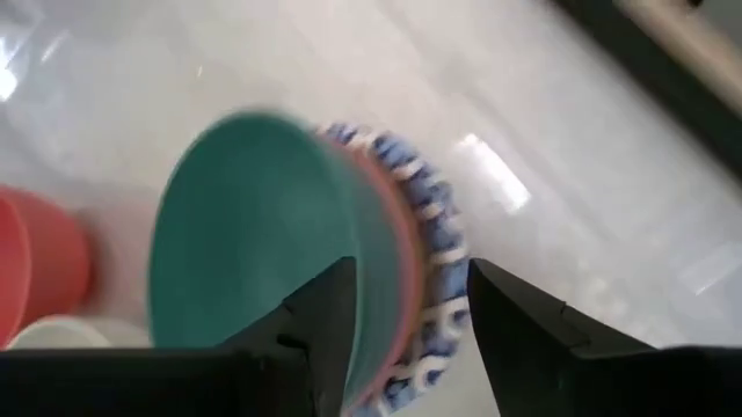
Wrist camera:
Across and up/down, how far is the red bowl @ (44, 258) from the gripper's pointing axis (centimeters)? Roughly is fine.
Left: 28 cm and down: 9 cm

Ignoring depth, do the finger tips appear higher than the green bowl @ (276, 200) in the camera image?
No

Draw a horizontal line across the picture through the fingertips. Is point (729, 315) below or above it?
Below

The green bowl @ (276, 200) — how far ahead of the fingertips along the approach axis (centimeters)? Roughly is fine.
Roughly 10 cm

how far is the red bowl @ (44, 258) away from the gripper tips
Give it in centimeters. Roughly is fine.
Roughly 34 cm

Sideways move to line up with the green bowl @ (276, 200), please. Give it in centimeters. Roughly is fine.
Left: 7 cm

